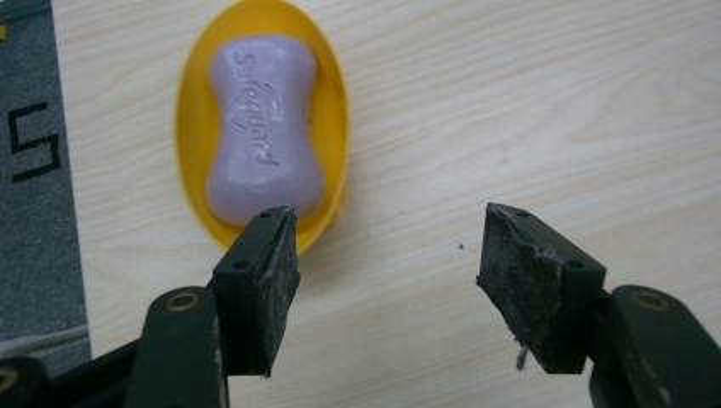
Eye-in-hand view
[INFO] camera range to the spot at (x=325, y=242): 20.1 cm
[INFO] the spot at (x=459, y=232) camera range: 20.0 cm
[INFO] the spot at (x=136, y=46) depth: 23.6 cm
[INFO] the spot at (x=405, y=62) depth estimate: 22.7 cm
[INFO] the spot at (x=295, y=26) depth value: 18.4 cm
[INFO] the spot at (x=106, y=301) distance to camera: 19.7 cm
[INFO] measured depth of the spot at (x=662, y=138): 20.9 cm
